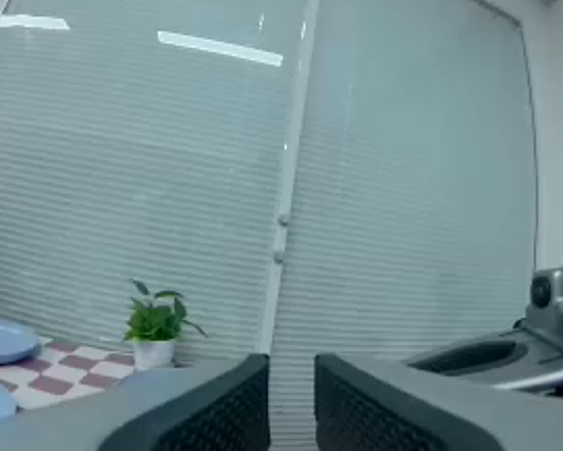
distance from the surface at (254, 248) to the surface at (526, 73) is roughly 151.9 centimetres
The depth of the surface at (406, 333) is 96.8 centimetres.
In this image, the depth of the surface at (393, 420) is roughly 6.9 centimetres.
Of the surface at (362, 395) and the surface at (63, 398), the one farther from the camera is the surface at (63, 398).
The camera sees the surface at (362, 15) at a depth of 100.7 centimetres.
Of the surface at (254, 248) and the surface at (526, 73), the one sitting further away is the surface at (526, 73).
